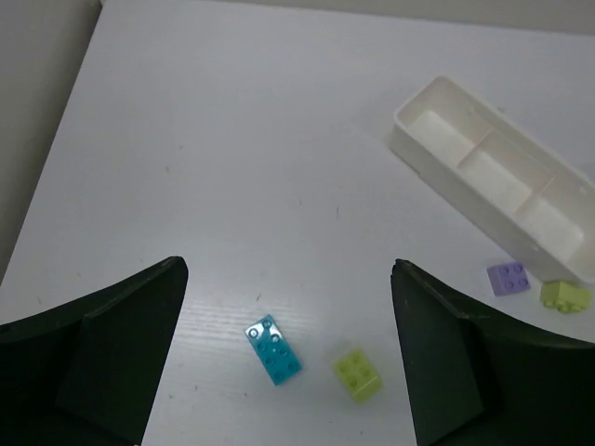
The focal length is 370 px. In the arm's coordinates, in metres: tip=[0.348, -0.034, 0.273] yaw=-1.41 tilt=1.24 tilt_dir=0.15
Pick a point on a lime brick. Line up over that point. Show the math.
Lime brick: pixel (358, 374)
Where the gripper would land: (285, 327)
Gap right in the image ~ 0.073 m
Gap up in the image ~ -0.046 m
Image right, in the arm's axes = (cos(yaw), sin(yaw)) = (cos(-1.41), sin(-1.41)) = (0.160, -0.987)
Image up, in the arm's axes = (-sin(yaw), cos(yaw)) = (0.987, 0.160)
Move = gap right * image right + gap up * image up = 0.073 * (0.160, -0.987) + (-0.046) * (0.987, 0.160) = (-0.034, -0.079) m
New position = tip + move = (0.348, -0.034) + (-0.034, -0.079) = (0.314, -0.113) m
Distance to move = sqrt((-0.034)**2 + (-0.079)**2) = 0.086 m
Lined up already (within 0.02 m)? 0.086 >= 0.02, so no
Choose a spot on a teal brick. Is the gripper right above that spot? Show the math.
Teal brick: pixel (274, 348)
Where the gripper would land: (285, 327)
Gap right in the image ~ -0.011 m
Gap up in the image ~ -0.023 m
Image right, in the arm's axes = (cos(yaw), sin(yaw)) = (cos(-1.41), sin(-1.41)) = (0.160, -0.987)
Image up, in the arm's axes = (-sin(yaw), cos(yaw)) = (0.987, 0.160)
Move = gap right * image right + gap up * image up = -0.011 * (0.160, -0.987) + (-0.023) * (0.987, 0.160) = (-0.024, 0.007) m
New position = tip + move = (0.348, -0.034) + (-0.024, 0.007) = (0.324, -0.027) m
Distance to move = sqrt((-0.024)**2 + 0.007**2) = 0.025 m
Lined up (within 0.02 m)? 0.025 >= 0.02, so no
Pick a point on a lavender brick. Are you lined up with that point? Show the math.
Lavender brick: pixel (510, 277)
Where the gripper would land: (285, 327)
Gap right in the image ~ 0.240 m
Gap up in the image ~ 0.052 m
Image right, in the arm's axes = (cos(yaw), sin(yaw)) = (cos(-1.41), sin(-1.41)) = (0.160, -0.987)
Image up, in the arm's axes = (-sin(yaw), cos(yaw)) = (0.987, 0.160)
Move = gap right * image right + gap up * image up = 0.240 * (0.160, -0.987) + 0.052 * (0.987, 0.160) = (0.090, -0.229) m
New position = tip + move = (0.348, -0.034) + (0.090, -0.229) = (0.438, -0.263) m
Distance to move = sqrt(0.090**2 + (-0.229)**2) = 0.246 m
Lined up (within 0.02 m)? 0.246 >= 0.02, so no
